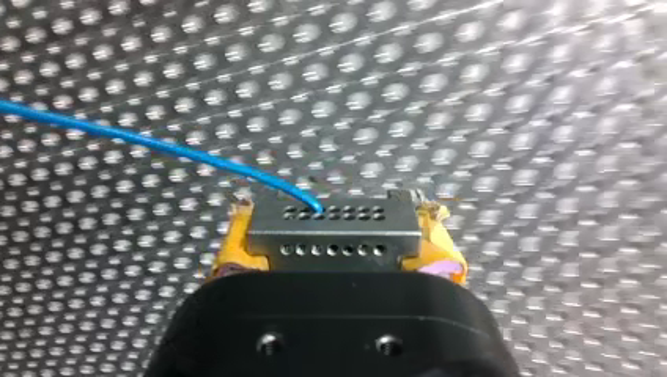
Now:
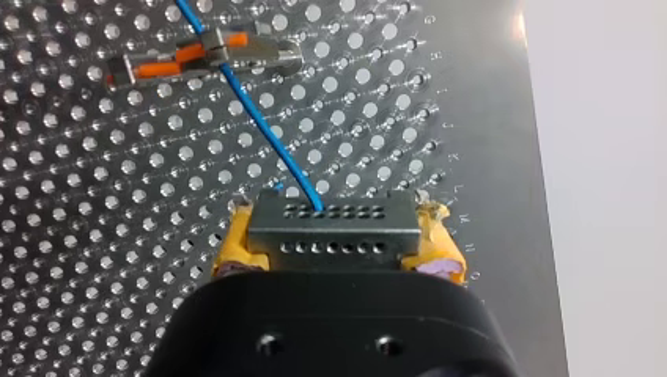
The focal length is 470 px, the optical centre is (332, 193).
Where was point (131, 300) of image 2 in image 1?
hidden
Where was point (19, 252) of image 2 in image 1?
[149, 181]
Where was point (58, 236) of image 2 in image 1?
[193, 164]
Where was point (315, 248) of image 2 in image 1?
moved
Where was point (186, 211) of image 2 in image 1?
[340, 135]
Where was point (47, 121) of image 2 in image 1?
[184, 27]
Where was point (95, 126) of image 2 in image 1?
[238, 32]
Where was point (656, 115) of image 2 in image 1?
out of view
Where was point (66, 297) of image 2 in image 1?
[199, 232]
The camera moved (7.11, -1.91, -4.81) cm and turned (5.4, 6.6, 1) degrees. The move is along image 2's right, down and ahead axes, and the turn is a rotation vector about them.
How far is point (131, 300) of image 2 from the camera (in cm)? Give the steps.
Match in image 1: hidden, so can't triangulate
Depth by eye ~ 33.9 cm
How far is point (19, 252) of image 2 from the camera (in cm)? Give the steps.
Match in image 1: (149, 181)
Lens distortion: small
Corrected for the turn = (149, 181) rotated by (-5.4, -6.6, -1) degrees = (83, 230)
Shift in x = 83 - 19 = 64 px
Pixels from centre = 83 - 332 = -249 px
Depth = (focal length * move right - pixels from centre * move ahead) / shift = (470 * 7.11 - (-249) * (-4.81)) / 64 = (3341.7 - 1197.69) / 64 = 2144.01 / 64 = 33.5 cm
